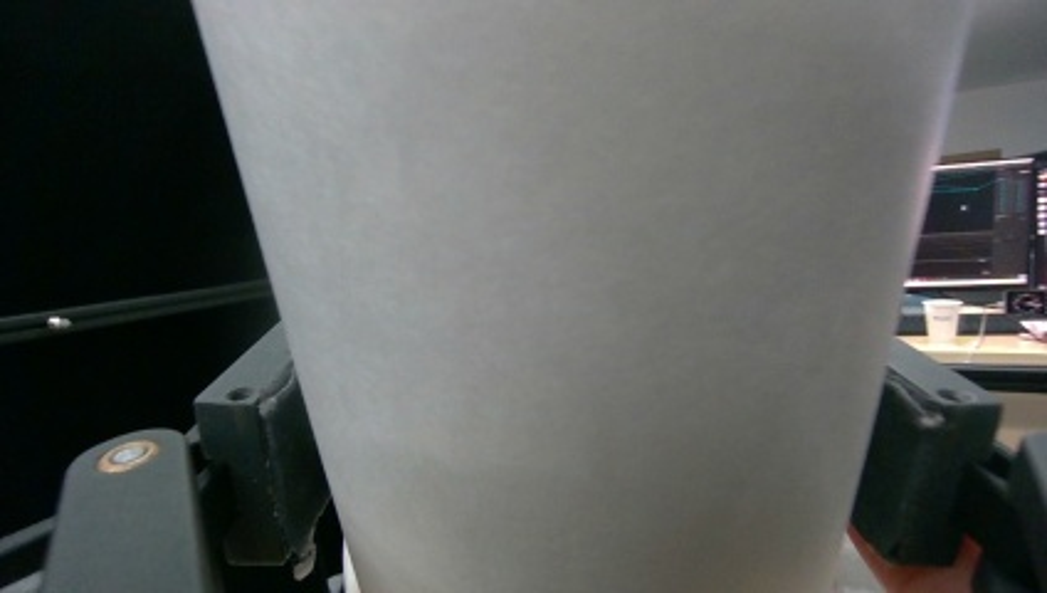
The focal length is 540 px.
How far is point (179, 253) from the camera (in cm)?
105.4
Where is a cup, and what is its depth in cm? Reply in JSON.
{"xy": [939, 307], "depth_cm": 131.4}
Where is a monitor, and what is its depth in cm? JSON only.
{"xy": [986, 216], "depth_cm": 145.6}
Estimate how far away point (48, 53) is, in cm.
88.1
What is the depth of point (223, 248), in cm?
114.3
